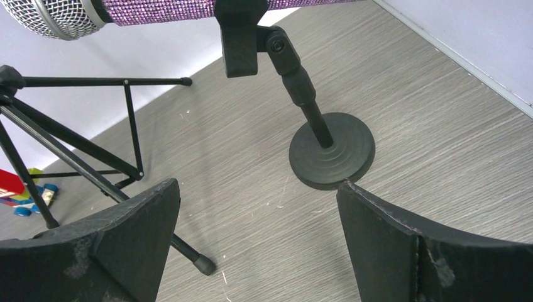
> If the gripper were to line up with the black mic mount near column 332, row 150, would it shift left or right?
right
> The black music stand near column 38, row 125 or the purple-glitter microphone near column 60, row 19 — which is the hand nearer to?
purple-glitter microphone
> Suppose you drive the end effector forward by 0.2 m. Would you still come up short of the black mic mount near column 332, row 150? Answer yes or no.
No
